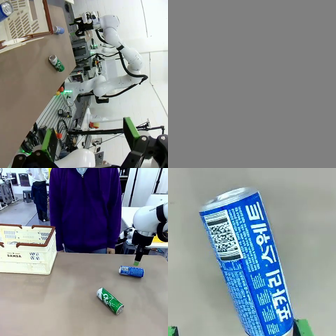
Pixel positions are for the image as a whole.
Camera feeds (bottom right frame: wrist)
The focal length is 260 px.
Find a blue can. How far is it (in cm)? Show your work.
Position in the image: (248, 263)
Opposite edges: (223, 275), (278, 256)
Span in pixels = sqrt((278 - 223)^2 + (275 - 256)^2) = 58 px
True span ≈ 4.6 cm
Depth = focal length * true span / span in pixels = 260 * 4.6 / 58 = 20.6 cm
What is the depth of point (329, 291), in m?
0.246
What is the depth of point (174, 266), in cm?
24.8
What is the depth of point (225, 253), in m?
0.197
